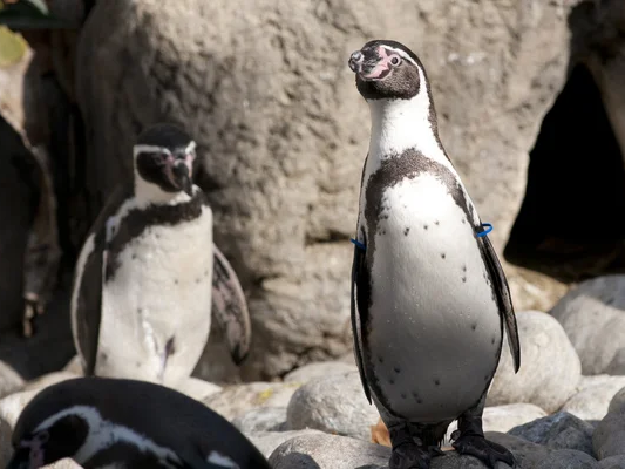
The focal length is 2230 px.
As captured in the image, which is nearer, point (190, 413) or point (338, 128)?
point (190, 413)

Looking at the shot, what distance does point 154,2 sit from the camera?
39.6 ft

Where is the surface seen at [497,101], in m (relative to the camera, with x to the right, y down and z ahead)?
(1.05, -0.75, 12.61)

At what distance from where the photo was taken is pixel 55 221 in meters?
14.6

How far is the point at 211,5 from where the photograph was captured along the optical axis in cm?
1196

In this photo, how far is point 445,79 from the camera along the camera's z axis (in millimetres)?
12418

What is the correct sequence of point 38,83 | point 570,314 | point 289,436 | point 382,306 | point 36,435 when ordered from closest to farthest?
point 36,435, point 382,306, point 289,436, point 570,314, point 38,83

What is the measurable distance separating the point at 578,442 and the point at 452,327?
1.55 m

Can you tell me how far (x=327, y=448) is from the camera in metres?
6.21

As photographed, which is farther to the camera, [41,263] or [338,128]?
[41,263]

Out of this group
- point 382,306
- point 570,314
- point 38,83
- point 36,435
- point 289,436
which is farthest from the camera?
point 38,83

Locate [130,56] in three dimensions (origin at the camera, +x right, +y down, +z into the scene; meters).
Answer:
(-1.01, -0.98, 12.37)

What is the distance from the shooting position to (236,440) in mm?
4880

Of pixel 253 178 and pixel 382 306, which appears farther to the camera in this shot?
pixel 253 178

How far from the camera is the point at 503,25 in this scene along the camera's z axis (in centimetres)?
1245

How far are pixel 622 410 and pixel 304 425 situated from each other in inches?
56.1

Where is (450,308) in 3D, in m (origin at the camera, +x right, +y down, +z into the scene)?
(0.36, 0.19, 5.74)

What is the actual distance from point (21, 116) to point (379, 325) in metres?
8.44

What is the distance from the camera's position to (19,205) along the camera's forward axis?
580 inches

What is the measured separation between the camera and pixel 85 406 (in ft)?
16.2

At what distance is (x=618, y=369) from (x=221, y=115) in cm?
335

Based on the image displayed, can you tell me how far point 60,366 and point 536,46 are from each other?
3.83m

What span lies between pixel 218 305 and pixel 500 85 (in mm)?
2407
